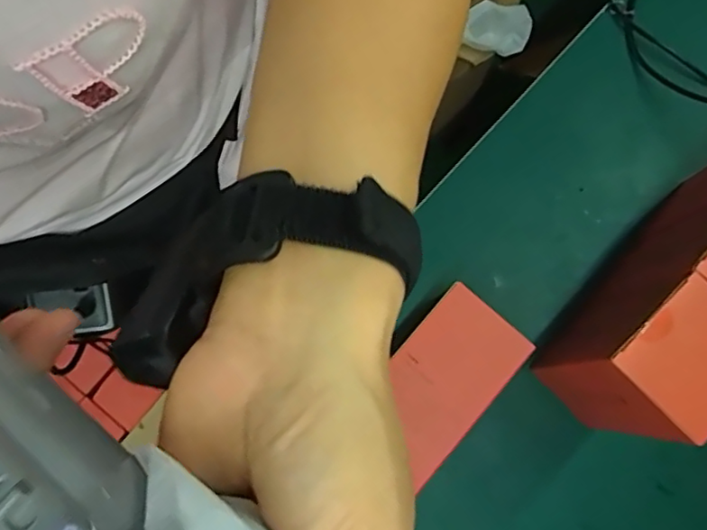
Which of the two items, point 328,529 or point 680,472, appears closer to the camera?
point 328,529

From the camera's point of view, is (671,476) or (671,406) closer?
(671,406)

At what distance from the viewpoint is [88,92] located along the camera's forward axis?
20.2 centimetres

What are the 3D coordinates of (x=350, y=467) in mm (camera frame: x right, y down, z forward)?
(-1, 48, 140)

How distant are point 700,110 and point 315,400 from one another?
1.920 ft

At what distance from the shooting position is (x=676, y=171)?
1.911 feet

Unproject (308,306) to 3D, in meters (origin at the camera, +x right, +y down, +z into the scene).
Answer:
(-0.012, 0.011, 0.160)

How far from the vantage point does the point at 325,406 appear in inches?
5.77

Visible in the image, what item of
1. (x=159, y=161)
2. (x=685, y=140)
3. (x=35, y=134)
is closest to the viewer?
(x=35, y=134)

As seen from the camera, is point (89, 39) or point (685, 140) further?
point (685, 140)

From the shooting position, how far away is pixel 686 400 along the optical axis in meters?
0.362

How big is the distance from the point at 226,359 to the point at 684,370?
32.4cm

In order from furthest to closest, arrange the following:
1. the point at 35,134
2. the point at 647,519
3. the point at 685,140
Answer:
1. the point at 685,140
2. the point at 647,519
3. the point at 35,134

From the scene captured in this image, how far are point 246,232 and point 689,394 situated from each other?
0.321 meters

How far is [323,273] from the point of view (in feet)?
0.541

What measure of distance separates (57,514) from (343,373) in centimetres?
7.3

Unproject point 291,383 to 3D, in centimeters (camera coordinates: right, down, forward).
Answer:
(-1.6, 3.0, 15.1)

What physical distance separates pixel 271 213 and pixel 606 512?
0.497 m

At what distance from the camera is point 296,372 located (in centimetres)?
15.2

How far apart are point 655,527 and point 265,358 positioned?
0.506 meters

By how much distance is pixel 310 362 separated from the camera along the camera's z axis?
152 mm

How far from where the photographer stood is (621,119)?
0.621 m

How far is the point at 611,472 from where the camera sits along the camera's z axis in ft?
1.766
